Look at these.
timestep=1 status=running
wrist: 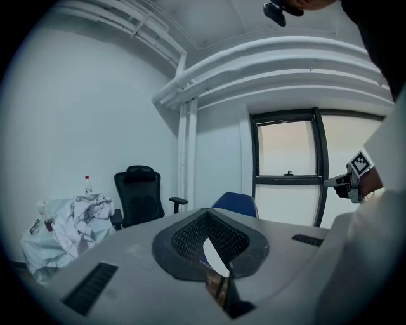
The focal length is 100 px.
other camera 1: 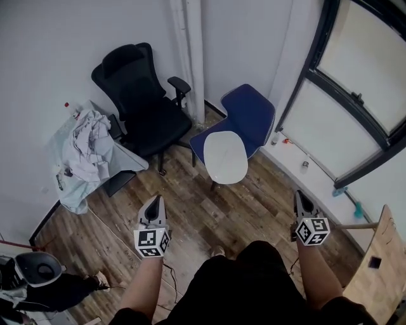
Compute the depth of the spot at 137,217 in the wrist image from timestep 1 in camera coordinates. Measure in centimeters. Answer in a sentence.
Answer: The range from the camera to the spot at 137,217 in the wrist image from timestep 1 is 77.7 cm.
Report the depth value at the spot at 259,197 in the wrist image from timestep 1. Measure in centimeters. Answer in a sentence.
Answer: Along the camera's viewing axis, the spot at 259,197 in the wrist image from timestep 1 is 109.9 cm out.
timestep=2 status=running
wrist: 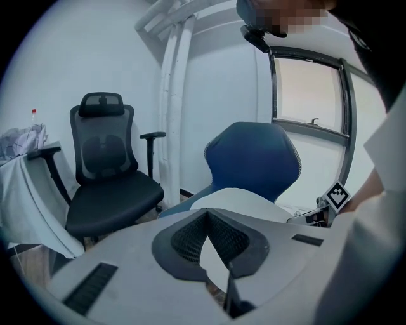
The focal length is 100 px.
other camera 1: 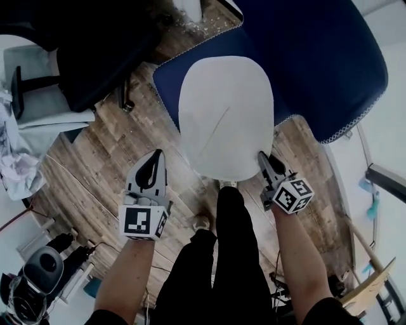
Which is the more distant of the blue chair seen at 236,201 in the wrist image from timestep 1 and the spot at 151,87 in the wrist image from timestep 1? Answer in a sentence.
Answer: Of the pair the blue chair seen at 236,201 in the wrist image from timestep 1 and the spot at 151,87 in the wrist image from timestep 1, the one farther out is the spot at 151,87 in the wrist image from timestep 1.
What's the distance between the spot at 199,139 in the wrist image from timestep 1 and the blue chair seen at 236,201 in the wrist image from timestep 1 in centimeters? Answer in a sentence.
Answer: The distance of the spot at 199,139 in the wrist image from timestep 1 from the blue chair seen at 236,201 in the wrist image from timestep 1 is about 89.1 cm.
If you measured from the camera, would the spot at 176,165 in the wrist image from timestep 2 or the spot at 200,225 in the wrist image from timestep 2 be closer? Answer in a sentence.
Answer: Between the spot at 176,165 in the wrist image from timestep 2 and the spot at 200,225 in the wrist image from timestep 2, the one more in the foreground is the spot at 200,225 in the wrist image from timestep 2.
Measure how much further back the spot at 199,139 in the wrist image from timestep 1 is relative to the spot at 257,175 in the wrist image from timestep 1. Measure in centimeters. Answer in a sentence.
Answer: Relative to the spot at 257,175 in the wrist image from timestep 1, the spot at 199,139 in the wrist image from timestep 1 is further back by 18.1 cm.
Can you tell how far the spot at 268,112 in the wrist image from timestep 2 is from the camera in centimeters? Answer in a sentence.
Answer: The spot at 268,112 in the wrist image from timestep 2 has a depth from the camera of 49.9 cm.
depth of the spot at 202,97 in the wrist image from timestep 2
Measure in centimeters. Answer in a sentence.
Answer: The camera sees the spot at 202,97 in the wrist image from timestep 2 at a depth of 70.9 cm.
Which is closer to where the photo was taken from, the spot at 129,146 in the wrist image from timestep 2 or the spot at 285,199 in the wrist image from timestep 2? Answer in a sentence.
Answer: Of the spot at 285,199 in the wrist image from timestep 2 and the spot at 129,146 in the wrist image from timestep 2, the one nearer the lens is the spot at 129,146 in the wrist image from timestep 2.
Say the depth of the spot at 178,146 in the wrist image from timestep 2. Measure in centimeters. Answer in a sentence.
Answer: The camera sees the spot at 178,146 in the wrist image from timestep 2 at a depth of 71.8 cm.
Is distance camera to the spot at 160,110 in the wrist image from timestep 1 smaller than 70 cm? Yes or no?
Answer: No
